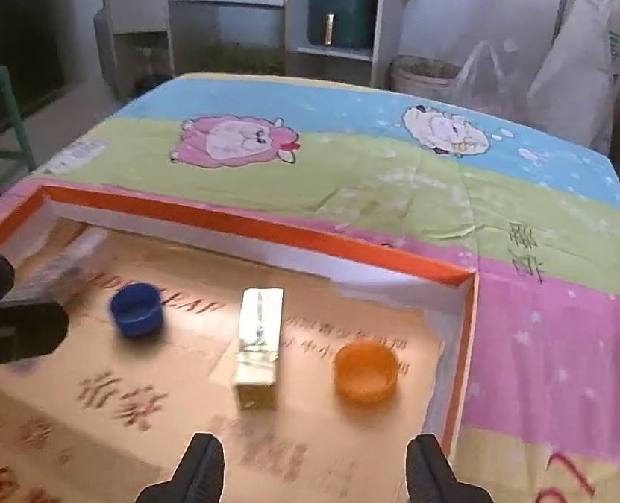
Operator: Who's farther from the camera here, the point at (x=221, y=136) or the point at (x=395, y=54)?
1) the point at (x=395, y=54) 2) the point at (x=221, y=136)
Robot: 1) the point at (x=395, y=54)
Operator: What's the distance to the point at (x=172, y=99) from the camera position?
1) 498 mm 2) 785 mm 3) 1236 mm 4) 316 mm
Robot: 1) 498 mm
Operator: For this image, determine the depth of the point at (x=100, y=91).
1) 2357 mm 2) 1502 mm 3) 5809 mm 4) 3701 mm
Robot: 1) 2357 mm
